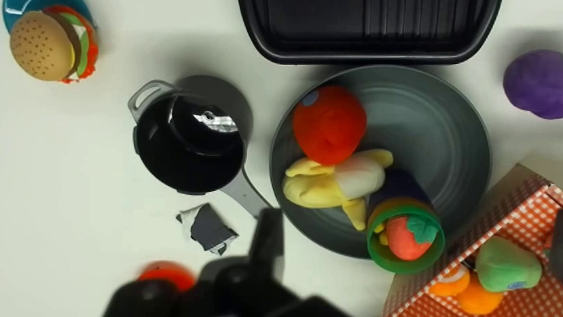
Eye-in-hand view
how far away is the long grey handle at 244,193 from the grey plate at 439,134 Around 23.0 centimeters
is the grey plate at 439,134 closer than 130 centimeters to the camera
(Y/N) Y
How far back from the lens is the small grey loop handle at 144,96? Around 51.7 centimeters
